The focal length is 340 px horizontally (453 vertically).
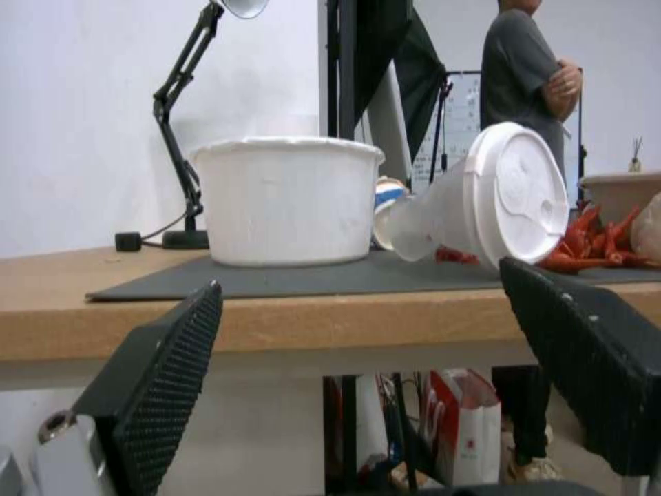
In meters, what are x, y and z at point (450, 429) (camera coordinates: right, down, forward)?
(0.414, 0.460, 1.167)

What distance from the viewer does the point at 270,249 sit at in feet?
0.998

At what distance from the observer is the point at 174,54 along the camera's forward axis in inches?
31.08

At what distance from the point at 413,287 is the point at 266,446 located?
777 millimetres

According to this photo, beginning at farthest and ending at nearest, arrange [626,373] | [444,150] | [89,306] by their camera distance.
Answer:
1. [444,150]
2. [89,306]
3. [626,373]

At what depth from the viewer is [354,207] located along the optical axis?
1.080 ft

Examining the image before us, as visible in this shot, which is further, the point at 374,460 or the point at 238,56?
the point at 374,460

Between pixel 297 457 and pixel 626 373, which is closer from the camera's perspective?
pixel 626 373

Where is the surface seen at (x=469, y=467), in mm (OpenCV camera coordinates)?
(468, 547, 1139)

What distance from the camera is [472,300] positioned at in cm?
19.0

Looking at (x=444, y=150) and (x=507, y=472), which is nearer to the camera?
(x=507, y=472)

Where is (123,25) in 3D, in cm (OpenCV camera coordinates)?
(-49.4, -40.6, 77.6)

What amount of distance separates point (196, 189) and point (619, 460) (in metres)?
0.698

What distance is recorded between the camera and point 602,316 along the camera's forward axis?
7.9cm

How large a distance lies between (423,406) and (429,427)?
7.3 centimetres

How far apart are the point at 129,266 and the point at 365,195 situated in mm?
262

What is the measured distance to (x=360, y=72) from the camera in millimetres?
1067

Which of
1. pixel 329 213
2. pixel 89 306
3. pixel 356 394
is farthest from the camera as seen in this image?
pixel 356 394

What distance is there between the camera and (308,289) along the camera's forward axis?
20.3 cm

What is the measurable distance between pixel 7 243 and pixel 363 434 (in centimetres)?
104.8

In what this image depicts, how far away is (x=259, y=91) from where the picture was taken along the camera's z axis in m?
0.809

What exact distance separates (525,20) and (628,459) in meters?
1.509

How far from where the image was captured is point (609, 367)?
7.1cm
